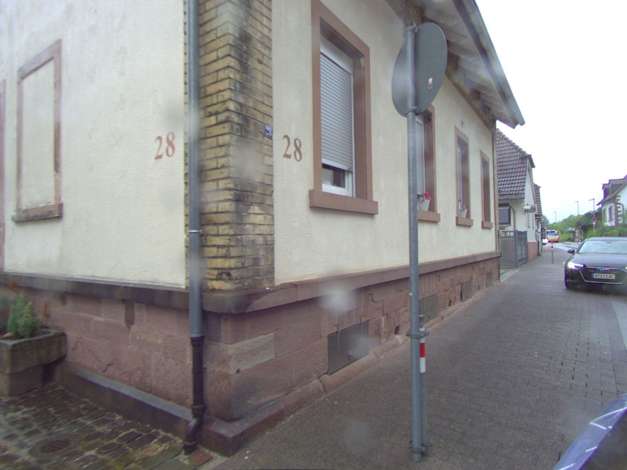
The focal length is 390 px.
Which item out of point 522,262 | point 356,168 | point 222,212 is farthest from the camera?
point 522,262

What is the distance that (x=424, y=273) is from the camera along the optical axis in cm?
638

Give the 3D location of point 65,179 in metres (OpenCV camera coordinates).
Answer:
(-2.92, -0.62, 4.39)

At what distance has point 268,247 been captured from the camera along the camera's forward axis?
3.16 metres

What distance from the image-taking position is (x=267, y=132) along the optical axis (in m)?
3.16

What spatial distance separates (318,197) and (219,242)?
4.01 feet

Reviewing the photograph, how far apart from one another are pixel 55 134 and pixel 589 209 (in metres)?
78.2

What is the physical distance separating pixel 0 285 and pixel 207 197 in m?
4.57

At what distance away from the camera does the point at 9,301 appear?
451 cm

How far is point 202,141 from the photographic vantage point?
2.89 m

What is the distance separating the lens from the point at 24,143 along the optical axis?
507 centimetres

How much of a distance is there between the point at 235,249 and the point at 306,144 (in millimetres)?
1389

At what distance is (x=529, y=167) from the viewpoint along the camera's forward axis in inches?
1012

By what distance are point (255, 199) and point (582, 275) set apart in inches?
439

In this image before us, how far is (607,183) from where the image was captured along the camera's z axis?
204 ft

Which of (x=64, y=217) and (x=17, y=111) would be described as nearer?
(x=64, y=217)

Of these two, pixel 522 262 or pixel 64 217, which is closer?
pixel 64 217

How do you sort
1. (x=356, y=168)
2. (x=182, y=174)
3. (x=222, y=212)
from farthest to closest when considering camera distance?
(x=356, y=168)
(x=182, y=174)
(x=222, y=212)

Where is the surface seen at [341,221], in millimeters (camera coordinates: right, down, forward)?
(300, -141, 4262)

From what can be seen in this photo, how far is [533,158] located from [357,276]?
25523 millimetres

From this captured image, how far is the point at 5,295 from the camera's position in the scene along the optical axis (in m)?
4.51

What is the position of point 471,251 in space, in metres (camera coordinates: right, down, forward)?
(3.71, 0.37, 9.42)

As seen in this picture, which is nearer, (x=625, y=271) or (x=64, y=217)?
(x=64, y=217)
